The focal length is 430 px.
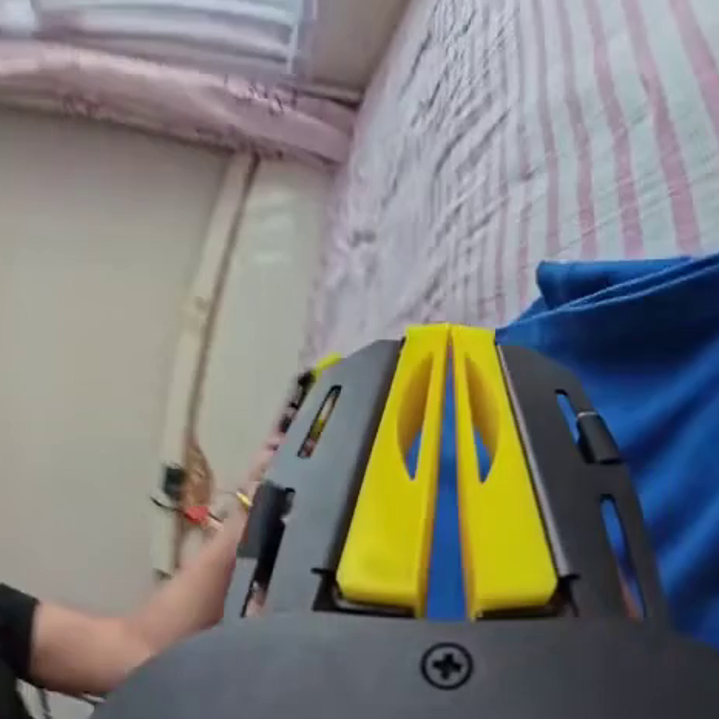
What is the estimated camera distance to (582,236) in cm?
22.4

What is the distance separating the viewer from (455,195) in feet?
1.47

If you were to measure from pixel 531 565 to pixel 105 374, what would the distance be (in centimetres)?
193.3

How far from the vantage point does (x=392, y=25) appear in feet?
4.05

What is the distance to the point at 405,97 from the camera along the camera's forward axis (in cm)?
81.6

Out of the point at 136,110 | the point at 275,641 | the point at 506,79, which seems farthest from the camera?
the point at 136,110

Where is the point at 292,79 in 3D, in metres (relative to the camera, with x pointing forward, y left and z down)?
(1.566, 0.326, -1.138)

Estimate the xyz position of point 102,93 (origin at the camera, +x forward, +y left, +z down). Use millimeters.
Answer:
(1475, 1152, -1071)

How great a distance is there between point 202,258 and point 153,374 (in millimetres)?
515

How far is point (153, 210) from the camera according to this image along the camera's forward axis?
1750 millimetres

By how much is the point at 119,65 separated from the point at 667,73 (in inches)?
77.86

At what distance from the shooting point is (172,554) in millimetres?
1573

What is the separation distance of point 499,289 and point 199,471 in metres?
1.56

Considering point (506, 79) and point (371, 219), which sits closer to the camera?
point (506, 79)

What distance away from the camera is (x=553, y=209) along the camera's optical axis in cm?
25.7

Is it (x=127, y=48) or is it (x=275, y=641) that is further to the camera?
(x=127, y=48)

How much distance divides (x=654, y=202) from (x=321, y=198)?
72.18 inches

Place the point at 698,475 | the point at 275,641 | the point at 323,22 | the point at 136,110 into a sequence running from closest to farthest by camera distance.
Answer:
the point at 275,641 < the point at 698,475 < the point at 323,22 < the point at 136,110

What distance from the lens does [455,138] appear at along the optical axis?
0.47 m

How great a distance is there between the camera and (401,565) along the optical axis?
0.210 ft

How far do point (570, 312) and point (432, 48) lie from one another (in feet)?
2.31

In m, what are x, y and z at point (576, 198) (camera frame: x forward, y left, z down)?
(0.232, -0.132, -0.101)
